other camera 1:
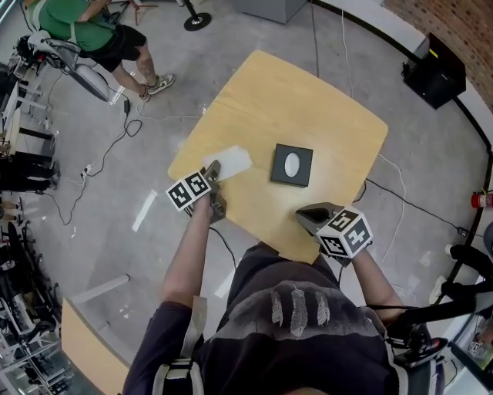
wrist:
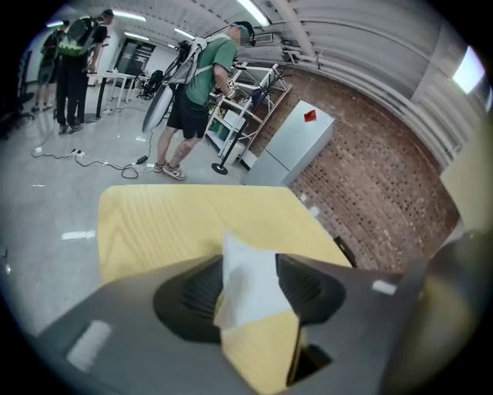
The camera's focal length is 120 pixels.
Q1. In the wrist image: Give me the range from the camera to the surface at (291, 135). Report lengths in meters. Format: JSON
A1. {"value_m": 1.34}

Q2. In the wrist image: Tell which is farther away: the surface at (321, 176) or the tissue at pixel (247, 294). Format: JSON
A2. {"value": "surface at (321, 176)"}

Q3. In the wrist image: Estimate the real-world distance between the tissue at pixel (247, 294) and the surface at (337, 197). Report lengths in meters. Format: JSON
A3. {"value_m": 1.94}

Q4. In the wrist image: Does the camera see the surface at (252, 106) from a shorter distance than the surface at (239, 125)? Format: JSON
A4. {"value": true}

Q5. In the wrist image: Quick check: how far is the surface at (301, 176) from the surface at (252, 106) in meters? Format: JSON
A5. {"value_m": 1.51}

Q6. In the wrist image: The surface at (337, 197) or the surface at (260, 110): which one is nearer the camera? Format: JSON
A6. {"value": "surface at (337, 197)"}

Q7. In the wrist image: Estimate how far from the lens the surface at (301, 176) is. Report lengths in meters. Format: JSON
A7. {"value_m": 1.86}

